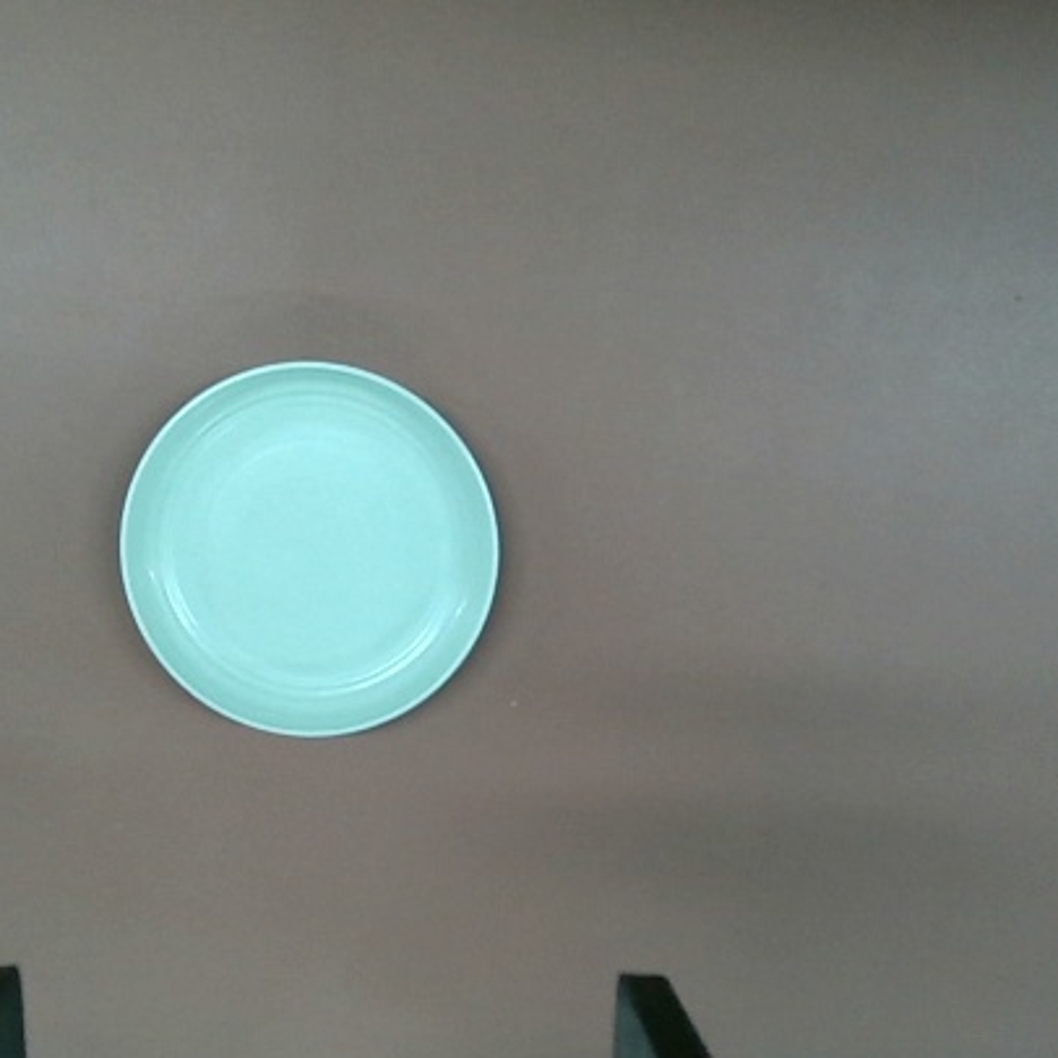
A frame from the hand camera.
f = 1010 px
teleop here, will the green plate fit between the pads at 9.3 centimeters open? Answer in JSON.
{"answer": false}

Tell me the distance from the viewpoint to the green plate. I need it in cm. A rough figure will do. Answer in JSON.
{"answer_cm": 55}

